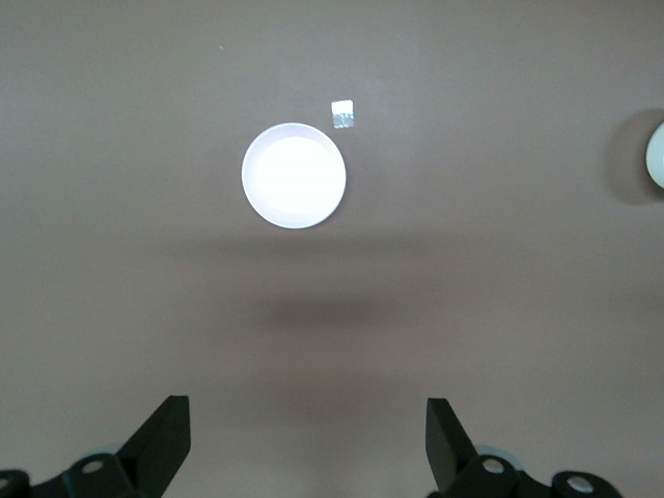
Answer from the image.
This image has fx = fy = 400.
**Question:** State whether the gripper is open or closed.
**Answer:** Open

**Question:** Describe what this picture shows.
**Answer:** A round white dish and a small shiny silver-white piece lie on a plain greyish-brown surface, with another pale rounded object cut off at the right edge and two black gripper fingers at the bottom.

**Question:** Estimate the camera's range to the spot at pixel (66, 374). I need it in millimeters. Reply in plain English.
**Answer:** That's 573mm.

**Question:** How far back from the lens is the white bowl at (293, 174) in millimeters? Reply in plain English.
**Answer:** Approximately 504mm.

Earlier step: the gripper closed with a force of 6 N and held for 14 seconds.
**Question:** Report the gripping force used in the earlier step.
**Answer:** 6 N

